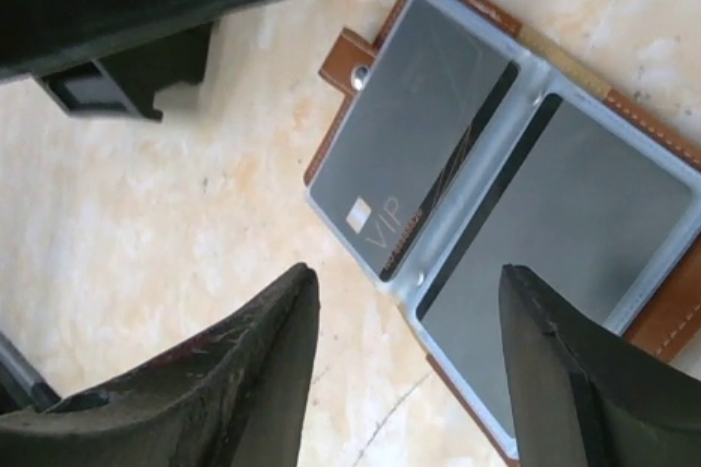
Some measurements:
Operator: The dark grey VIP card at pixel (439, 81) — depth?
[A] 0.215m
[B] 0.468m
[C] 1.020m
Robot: A
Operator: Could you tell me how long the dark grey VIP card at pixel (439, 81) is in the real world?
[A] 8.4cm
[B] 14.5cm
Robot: A
